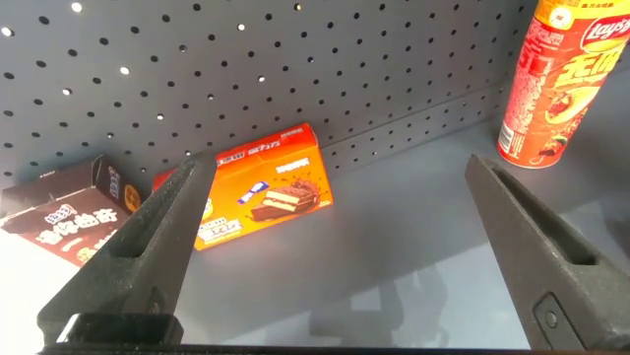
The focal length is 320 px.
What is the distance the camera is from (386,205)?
1.254 ft

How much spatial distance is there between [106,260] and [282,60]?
10.32 inches

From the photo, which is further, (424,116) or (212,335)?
(424,116)

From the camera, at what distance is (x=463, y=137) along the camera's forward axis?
1.404 ft

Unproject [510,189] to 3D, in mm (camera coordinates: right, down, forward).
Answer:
(61, 2, 101)

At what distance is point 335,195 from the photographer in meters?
0.406

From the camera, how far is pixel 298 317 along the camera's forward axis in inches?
12.47

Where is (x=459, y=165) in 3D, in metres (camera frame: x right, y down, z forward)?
(0.178, -0.024, 0.401)

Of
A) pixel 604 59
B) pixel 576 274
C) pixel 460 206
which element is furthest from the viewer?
pixel 460 206

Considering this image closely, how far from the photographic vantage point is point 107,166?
1.007ft

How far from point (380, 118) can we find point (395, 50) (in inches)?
3.16

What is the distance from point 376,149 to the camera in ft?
1.357

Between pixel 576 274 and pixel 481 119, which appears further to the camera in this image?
pixel 481 119

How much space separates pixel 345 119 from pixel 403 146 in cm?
10.0

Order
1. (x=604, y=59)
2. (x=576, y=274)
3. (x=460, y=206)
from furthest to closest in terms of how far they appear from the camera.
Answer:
(x=460, y=206)
(x=604, y=59)
(x=576, y=274)

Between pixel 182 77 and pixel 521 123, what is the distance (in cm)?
33.8

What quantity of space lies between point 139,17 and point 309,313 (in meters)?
0.293

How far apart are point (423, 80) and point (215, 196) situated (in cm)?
26.2

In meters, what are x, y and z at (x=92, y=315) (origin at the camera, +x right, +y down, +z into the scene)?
(-0.044, 0.026, 0.064)

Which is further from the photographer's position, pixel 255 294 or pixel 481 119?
pixel 481 119

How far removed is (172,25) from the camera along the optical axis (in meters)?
0.253

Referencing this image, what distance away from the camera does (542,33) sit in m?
0.272

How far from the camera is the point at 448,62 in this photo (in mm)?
357
